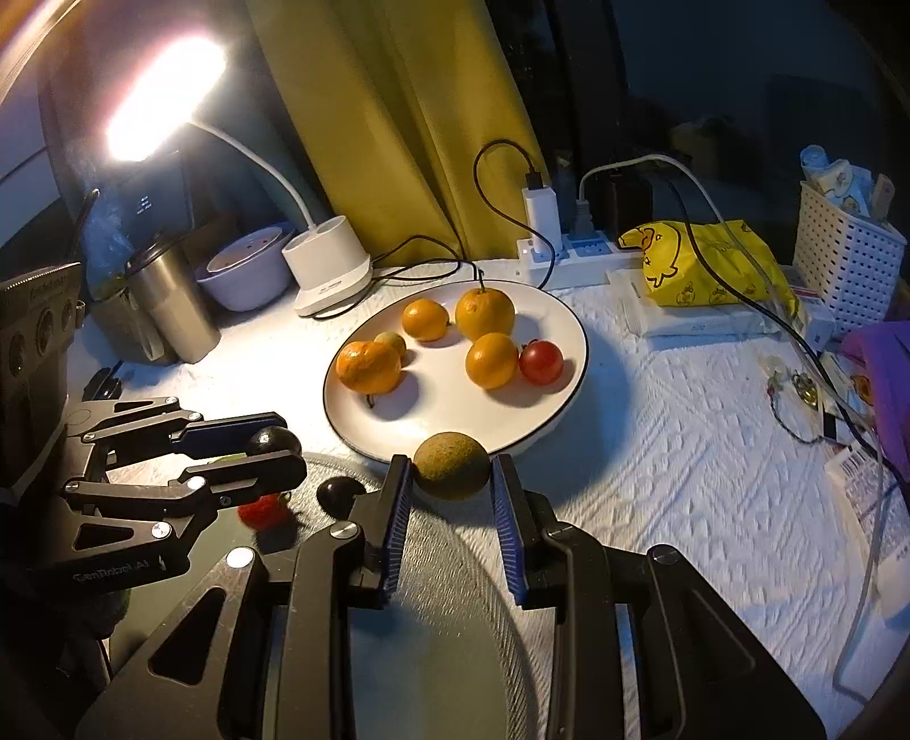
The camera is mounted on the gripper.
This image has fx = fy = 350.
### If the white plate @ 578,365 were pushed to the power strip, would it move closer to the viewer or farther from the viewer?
farther

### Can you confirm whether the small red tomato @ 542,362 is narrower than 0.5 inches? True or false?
False.

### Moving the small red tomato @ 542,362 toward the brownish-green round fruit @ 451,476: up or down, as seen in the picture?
down

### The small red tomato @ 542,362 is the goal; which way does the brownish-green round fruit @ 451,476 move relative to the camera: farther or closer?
farther

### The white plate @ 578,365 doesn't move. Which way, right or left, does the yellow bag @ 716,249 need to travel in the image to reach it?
left

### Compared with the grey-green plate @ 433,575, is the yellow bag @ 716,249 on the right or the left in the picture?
right

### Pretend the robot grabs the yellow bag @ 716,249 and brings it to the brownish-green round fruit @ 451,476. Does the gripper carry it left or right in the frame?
left

